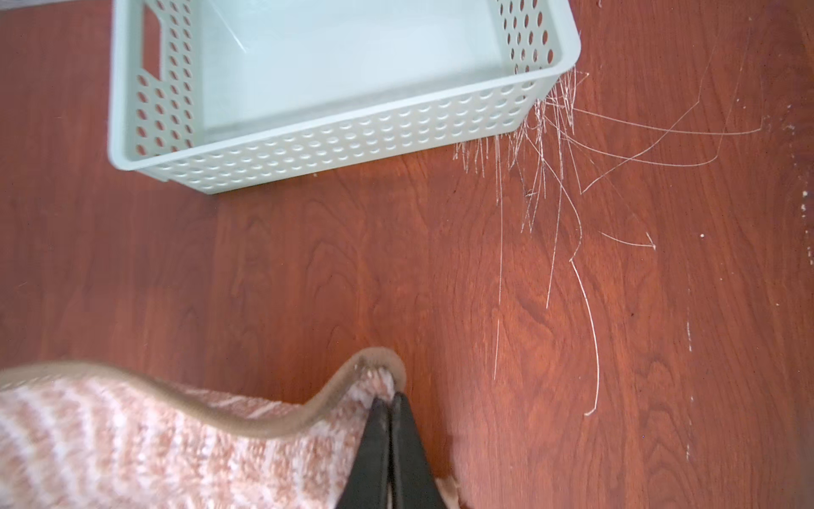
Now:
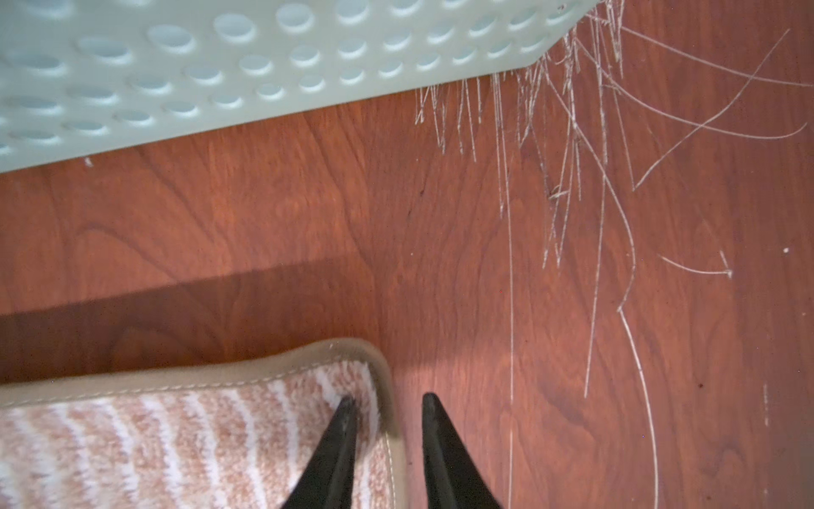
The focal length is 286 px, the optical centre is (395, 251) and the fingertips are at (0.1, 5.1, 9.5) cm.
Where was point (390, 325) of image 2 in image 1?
[434, 253]
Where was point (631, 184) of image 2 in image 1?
[579, 190]
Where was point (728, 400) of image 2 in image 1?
[656, 328]
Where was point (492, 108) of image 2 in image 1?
[494, 151]
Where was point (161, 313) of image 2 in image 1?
[335, 239]
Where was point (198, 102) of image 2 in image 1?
[363, 150]
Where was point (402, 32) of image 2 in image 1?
[442, 123]
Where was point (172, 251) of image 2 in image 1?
[341, 212]
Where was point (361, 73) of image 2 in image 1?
[427, 138]
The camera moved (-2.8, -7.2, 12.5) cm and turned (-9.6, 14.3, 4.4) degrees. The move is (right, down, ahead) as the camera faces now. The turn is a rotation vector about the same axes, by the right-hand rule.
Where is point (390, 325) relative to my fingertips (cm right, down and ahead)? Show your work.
Same point in image 1: (434, 253)
Lens distortion: small
Corrected for the turn = (434, 253) rotated by (9.6, -14.3, -4.4) degrees = (360, 204)
Shift in y = 204 - 325 = -121 px
Pixels from centre = 204 - 251 = -47 px
Depth = (focal length * move down - pixels from centre * move ahead) / shift = (286 * (-7.2) - (-47) * 12.5) / (-121) = (-2059.2 - (-587.5)) / (-121) = -1471.7 / (-121) = 12.2 cm
Right of the camera ~ -0.2 cm
Down from the camera ~ 2.9 cm
Offset = (right, down, depth) - fingertips = (-0.2, 2.9, 12.2) - (0.1, 5.1, 9.5) = (-0.3, -2.2, 2.7) cm
Between the fingers? no
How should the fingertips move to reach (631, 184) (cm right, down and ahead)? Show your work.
Same point in image 1: (579, 190)
Lens distortion: small
Corrected for the turn = (579, 190) rotated by (9.6, -14.3, -4.4) degrees = (491, 137)
Shift in x = 491 - 631 = -140 px
Pixels from centre = 491 - 395 = 96 px
Depth = (focal length * move right - pixels from centre * move ahead) / shift = (286 * (-2.8) - 96 * 12.5) / (-140) = (-800.8 - 1200) / (-140) = -2000.8 / (-140) = 14.3 cm
Right of the camera ~ 11.8 cm
Down from the camera ~ -3.1 cm
Offset = (right, down, depth) - fingertips = (11.8, -3.1, 14.3) - (0.1, 5.1, 9.5) = (11.7, -8.2, 4.8) cm
Between the fingers? no
